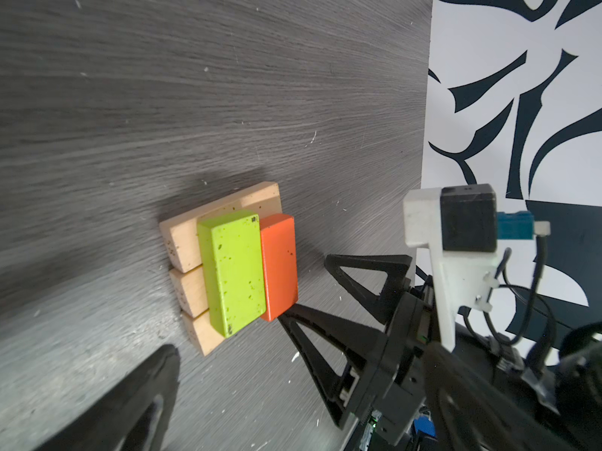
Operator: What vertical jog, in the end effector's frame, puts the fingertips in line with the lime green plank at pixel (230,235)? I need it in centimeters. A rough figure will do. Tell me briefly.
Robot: Move 2cm up.
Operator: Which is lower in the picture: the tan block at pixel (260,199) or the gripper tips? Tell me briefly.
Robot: The gripper tips are lower in the picture.
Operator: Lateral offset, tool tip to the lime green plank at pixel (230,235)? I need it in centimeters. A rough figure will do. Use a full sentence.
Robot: The lateral offset of the lime green plank at pixel (230,235) from the gripper fingertips is 3cm to the left.
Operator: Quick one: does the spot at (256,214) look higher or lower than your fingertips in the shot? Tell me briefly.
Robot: The spot at (256,214) is higher in the shot.
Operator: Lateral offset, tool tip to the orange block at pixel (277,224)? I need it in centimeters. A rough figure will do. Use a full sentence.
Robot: The lateral offset of the orange block at pixel (277,224) from the gripper fingertips is 1cm to the left.
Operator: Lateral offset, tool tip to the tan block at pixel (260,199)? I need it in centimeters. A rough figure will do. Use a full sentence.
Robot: The lateral offset of the tan block at pixel (260,199) from the gripper fingertips is 2cm to the left.
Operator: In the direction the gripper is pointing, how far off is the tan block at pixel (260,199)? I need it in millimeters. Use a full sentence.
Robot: Along the gripper's pointing direction, the tan block at pixel (260,199) lies ahead of the fingertips by 85mm.
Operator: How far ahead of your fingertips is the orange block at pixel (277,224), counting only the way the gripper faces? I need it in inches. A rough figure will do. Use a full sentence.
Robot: Moving straight along its axis, the tool tip reaches the level of the orange block at pixel (277,224) after 3in.
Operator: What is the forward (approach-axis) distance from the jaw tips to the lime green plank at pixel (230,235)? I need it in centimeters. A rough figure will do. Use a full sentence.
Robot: The approach-axis offset between the TCP and the lime green plank at pixel (230,235) is 5cm.
